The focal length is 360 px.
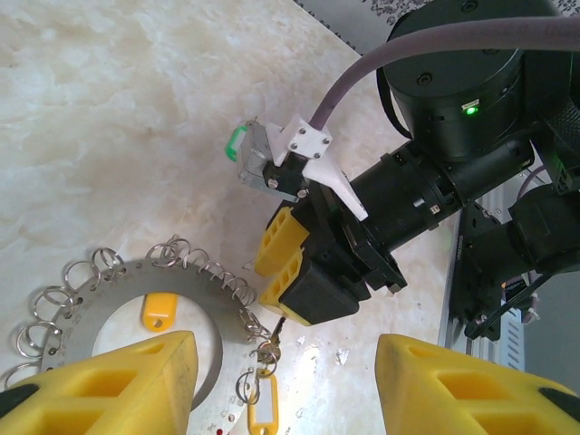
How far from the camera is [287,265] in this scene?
9.54 inches

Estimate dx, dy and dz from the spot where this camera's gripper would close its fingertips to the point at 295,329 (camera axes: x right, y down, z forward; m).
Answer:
(0.009, 0.060, 0.214)

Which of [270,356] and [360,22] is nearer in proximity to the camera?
[270,356]

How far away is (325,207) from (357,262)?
4.1 cm

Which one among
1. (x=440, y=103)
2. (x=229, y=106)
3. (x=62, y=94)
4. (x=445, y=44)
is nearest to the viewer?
(x=445, y=44)

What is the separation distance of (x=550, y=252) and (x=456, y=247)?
0.384ft

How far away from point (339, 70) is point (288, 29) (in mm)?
95

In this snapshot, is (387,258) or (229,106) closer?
(387,258)

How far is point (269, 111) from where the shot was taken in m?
0.418

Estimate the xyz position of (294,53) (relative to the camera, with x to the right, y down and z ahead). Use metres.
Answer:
(0.014, -0.233, 0.496)

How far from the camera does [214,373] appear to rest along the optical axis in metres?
0.258

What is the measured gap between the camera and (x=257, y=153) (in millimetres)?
190

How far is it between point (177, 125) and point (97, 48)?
0.109 metres

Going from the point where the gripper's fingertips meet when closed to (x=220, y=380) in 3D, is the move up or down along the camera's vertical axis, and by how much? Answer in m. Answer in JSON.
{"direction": "down", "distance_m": 0.080}

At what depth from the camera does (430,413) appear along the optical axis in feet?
0.204

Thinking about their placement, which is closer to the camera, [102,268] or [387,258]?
[387,258]

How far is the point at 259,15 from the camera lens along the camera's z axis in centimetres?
50.2

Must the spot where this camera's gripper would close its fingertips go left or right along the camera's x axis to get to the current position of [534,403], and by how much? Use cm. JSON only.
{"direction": "right", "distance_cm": 4.2}

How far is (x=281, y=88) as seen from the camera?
1.469 ft

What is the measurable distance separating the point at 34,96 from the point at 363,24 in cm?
52.5

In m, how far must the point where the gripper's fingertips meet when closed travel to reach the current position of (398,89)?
0.127

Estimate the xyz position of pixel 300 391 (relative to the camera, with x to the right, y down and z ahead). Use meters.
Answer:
(0.013, 0.137, 0.285)

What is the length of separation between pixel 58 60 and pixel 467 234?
504mm

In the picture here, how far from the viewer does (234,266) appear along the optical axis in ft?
1.009

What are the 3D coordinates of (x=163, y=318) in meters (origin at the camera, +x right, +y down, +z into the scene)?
(-0.087, 0.071, 0.258)

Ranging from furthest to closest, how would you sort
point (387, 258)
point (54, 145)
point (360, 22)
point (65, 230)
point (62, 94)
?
1. point (360, 22)
2. point (62, 94)
3. point (54, 145)
4. point (65, 230)
5. point (387, 258)

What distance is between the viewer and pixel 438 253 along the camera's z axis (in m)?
0.441
